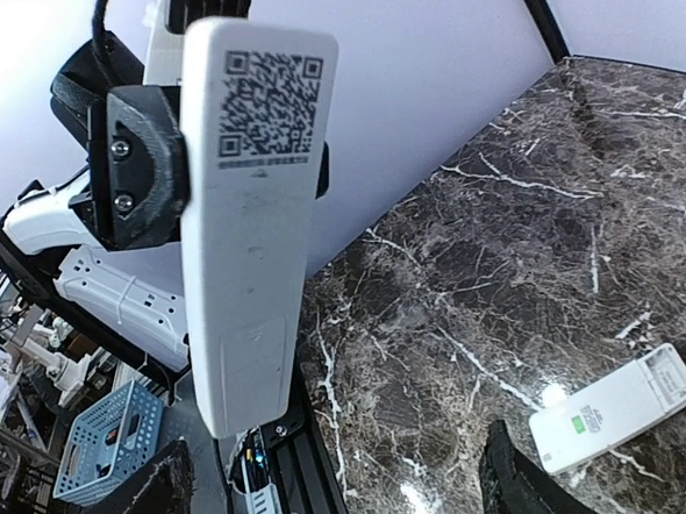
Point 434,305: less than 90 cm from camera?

Yep.

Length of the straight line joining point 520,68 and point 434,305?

It's about 49.8 cm.

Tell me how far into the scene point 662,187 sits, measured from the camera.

About 33.4 cm.

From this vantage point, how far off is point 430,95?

Maybe 61.4 cm.

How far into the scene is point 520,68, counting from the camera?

63.4 cm or so.

